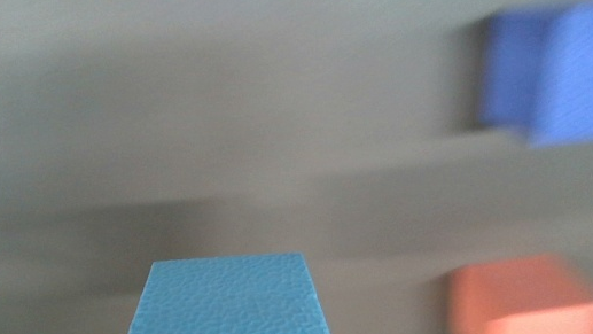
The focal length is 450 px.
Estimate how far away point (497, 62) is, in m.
0.247
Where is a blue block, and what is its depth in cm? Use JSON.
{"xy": [555, 59], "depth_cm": 20.0}
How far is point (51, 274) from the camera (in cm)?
32.1
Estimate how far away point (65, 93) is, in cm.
26.3
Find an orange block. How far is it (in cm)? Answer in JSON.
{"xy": [528, 319], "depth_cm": 27.0}
